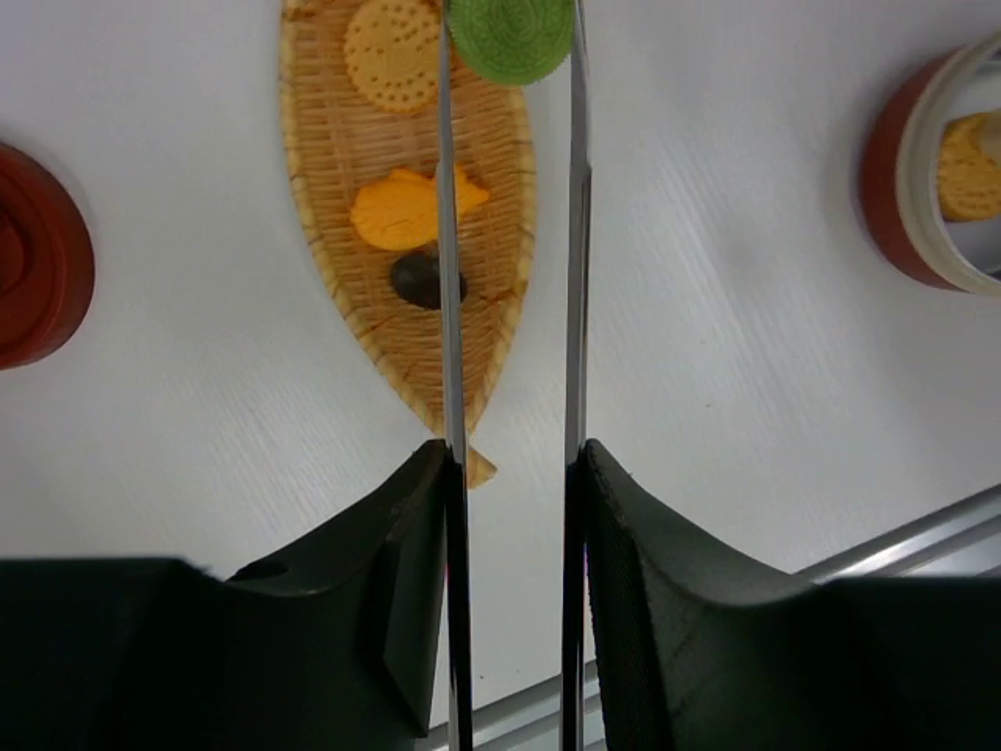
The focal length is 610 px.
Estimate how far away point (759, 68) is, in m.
0.29
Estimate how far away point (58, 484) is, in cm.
32.7
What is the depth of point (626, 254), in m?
0.31
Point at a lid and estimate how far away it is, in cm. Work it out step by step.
Position in the image: (47, 254)
Opposite edges: (46, 172), (46, 354)
Apparent size = 354 - 172 = 182 px
Actual size: about 8.8 cm
Distance from the camera = focal length * actual size / apparent size = 610 * 8.8 / 182 = 29.5 cm
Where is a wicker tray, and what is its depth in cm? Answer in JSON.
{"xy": [346, 144], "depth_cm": 28.2}
